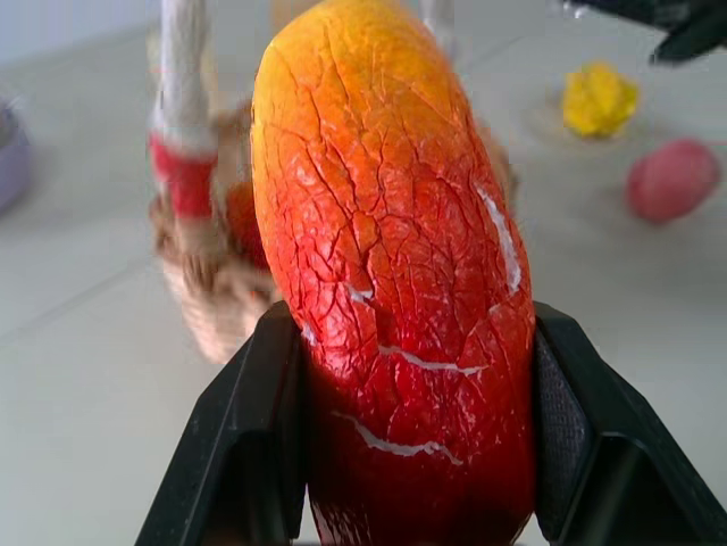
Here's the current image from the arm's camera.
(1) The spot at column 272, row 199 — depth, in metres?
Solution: The depth is 0.075 metres.
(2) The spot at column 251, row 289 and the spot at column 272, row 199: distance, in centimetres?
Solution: Around 11.0 centimetres, point to point.
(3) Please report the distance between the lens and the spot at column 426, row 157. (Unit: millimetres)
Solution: Its depth is about 71 millimetres.
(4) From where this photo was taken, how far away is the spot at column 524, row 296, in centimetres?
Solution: 7.1 centimetres or so.
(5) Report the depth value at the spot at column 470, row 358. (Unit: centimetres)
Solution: It's 6.5 centimetres away.
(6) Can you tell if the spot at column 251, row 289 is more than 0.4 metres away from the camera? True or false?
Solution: False
